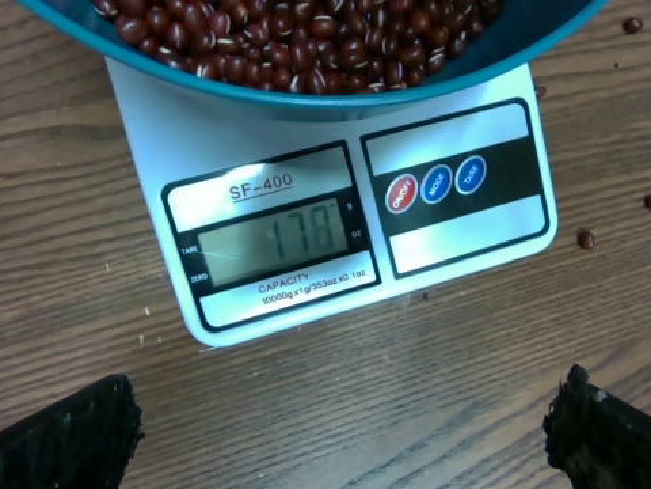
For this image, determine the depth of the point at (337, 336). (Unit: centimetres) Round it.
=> 18
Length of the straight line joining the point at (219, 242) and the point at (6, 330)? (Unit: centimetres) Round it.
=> 9
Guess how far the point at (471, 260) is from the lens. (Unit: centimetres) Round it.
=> 17
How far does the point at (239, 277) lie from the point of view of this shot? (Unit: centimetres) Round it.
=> 16
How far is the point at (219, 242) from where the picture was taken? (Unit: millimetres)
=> 162
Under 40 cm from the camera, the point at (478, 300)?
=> Yes.
